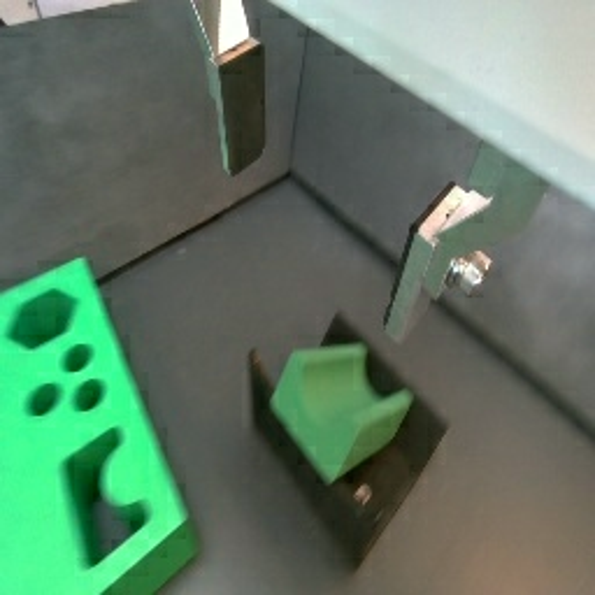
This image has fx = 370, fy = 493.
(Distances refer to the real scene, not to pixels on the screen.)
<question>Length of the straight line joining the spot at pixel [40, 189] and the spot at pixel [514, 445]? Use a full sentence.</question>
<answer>Between the spot at pixel [40, 189] and the spot at pixel [514, 445], the distance is 489 millimetres.</answer>
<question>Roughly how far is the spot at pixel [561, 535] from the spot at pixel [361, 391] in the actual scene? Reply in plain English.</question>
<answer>Straight-line distance, the spot at pixel [561, 535] to the spot at pixel [361, 391]: 170 millimetres.</answer>
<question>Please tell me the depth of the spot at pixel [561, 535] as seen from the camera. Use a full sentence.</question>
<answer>Relative to the camera, the spot at pixel [561, 535] sits at a depth of 277 millimetres.</answer>
